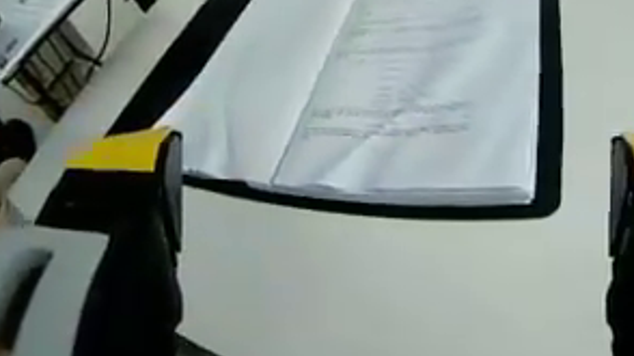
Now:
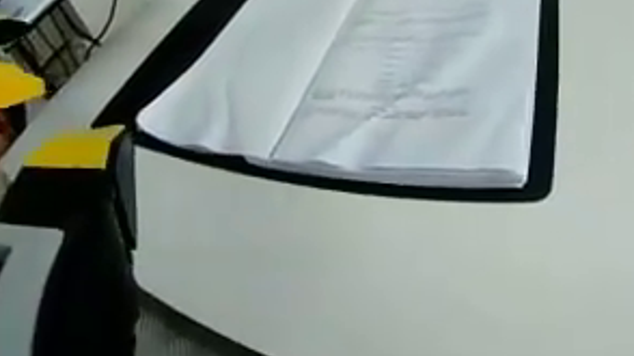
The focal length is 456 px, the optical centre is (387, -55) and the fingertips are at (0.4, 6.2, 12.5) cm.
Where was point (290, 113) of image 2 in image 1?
[288, 134]
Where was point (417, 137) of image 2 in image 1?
[418, 154]
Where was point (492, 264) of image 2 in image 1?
[503, 284]
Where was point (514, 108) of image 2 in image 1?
[517, 120]
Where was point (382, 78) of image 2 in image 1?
[381, 93]
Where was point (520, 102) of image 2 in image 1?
[523, 112]
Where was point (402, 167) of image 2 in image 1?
[405, 187]
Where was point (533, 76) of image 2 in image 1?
[536, 83]
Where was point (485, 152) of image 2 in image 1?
[490, 168]
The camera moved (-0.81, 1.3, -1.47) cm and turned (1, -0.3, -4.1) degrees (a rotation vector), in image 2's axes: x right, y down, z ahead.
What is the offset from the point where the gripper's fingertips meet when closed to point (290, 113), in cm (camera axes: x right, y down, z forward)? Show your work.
In image 1: (288, 134)
Lens distortion: too large to triangulate
Depth by eye ≈ 34.2 cm
Right of the camera ≈ -7.8 cm
Down from the camera ≈ 13.5 cm
Offset = (right, down, depth) − fingertips = (-7.8, 13.5, 34.2) − (0.4, 6.2, 12.5) = (-8.2, 7.3, 21.7) cm
Would the fingertips close on that exact spot? no
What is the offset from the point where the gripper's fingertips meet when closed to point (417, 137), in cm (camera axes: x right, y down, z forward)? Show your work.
In image 1: (418, 154)
Lens distortion: too large to triangulate
Depth by eye ≈ 27.9 cm
Right of the camera ≈ 1.9 cm
Down from the camera ≈ 12.5 cm
Offset = (right, down, depth) − fingertips = (1.9, 12.5, 27.9) − (0.4, 6.2, 12.5) = (1.5, 6.3, 15.4) cm
Would the fingertips close on that exact spot? no
